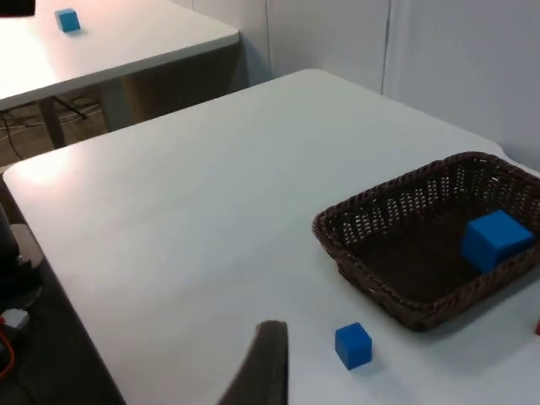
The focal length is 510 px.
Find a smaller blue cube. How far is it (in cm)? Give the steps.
Pixel: (353, 344)
Opposite edges: (344, 325), (362, 364)
Size in pixels = sqrt((362 - 344)^2 + (364 - 325)^2) = 43 px
Real size ≈ 4.2 cm
Distance = focal length * real size / size in pixels = 510 * 4.2 / 43 = 49.8 cm
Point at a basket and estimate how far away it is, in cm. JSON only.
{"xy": [405, 245], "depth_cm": 65.3}
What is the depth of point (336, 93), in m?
1.061
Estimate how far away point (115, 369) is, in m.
0.536
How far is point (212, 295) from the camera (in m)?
0.613
